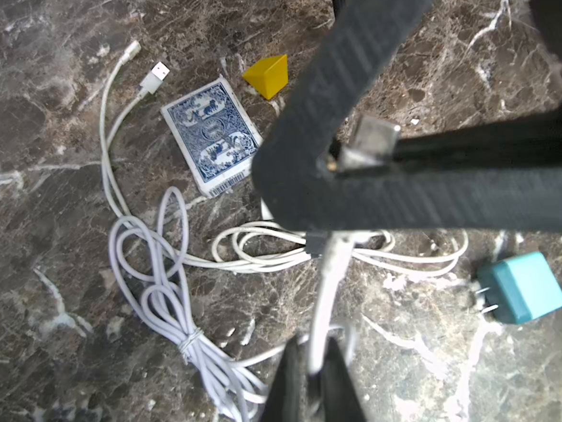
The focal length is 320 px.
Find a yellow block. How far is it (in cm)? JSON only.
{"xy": [268, 74], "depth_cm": 29.5}
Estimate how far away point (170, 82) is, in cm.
32.9
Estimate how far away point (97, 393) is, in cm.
23.0
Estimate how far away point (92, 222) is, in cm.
27.5
